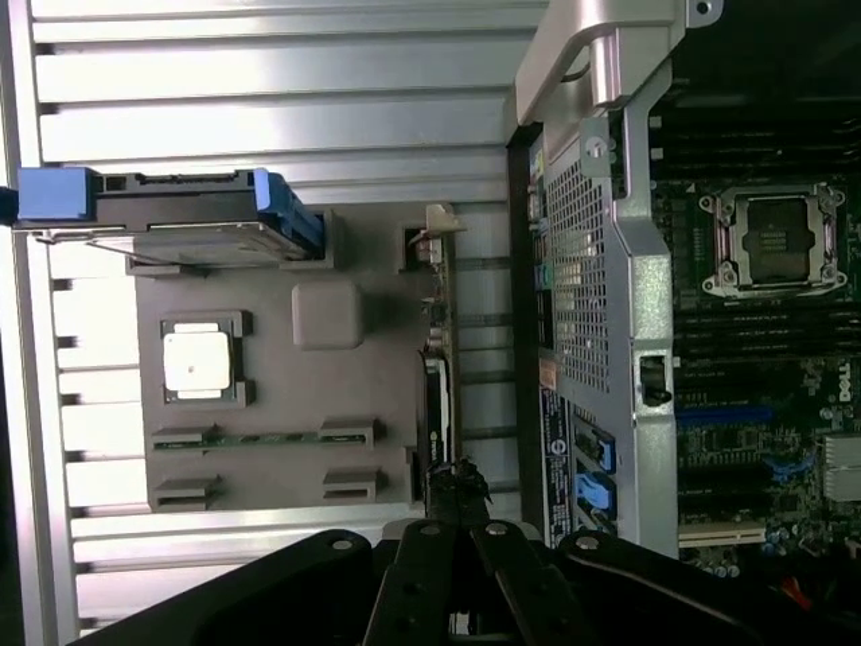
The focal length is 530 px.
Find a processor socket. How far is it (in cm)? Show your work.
Location: (775, 232)
Endpoints: (715, 244), (836, 240)
Apparent size = sqrt((836 - 715)^2 + (244 - 240)^2) = 121 px
True size ≈ 8.4 cm
Depth = focal length * true size / apparent size = 530 * 8.4 / 121 = 36.8 cm
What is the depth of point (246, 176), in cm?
21.2
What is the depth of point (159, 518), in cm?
36.9
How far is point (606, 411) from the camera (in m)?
0.24
